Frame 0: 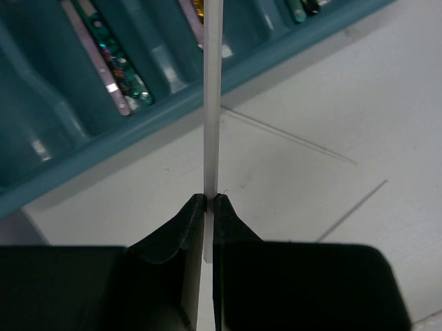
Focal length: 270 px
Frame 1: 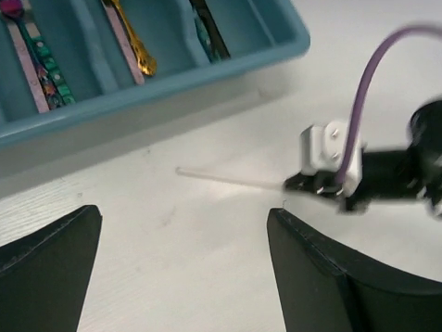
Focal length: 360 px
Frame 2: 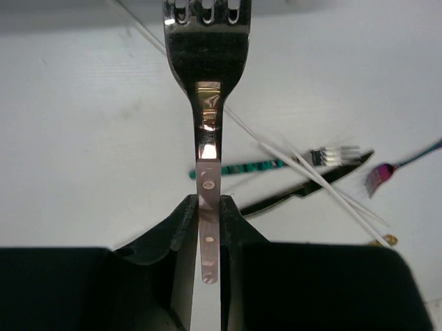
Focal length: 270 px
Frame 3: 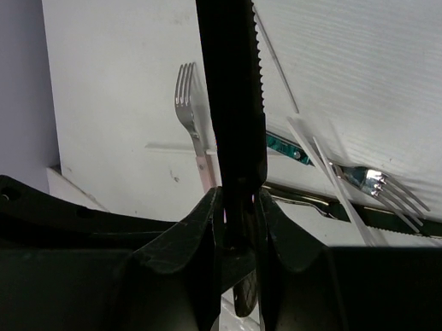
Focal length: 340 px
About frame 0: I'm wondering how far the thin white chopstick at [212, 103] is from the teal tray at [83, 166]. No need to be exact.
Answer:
roughly 201 mm
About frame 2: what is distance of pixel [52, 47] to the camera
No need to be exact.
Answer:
294 mm, roughly.
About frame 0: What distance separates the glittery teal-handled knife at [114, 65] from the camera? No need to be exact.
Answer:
315 mm, roughly.
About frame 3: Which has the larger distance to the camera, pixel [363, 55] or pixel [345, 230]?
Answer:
Pixel [345, 230] is further away.
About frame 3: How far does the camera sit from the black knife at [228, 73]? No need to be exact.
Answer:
Its depth is about 123 mm.
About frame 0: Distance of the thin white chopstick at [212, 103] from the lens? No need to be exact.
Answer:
Its depth is about 110 mm.
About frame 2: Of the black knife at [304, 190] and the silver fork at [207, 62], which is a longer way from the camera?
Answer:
The more distant is the black knife.
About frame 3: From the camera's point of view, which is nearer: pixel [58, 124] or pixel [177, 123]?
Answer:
That's pixel [177, 123].
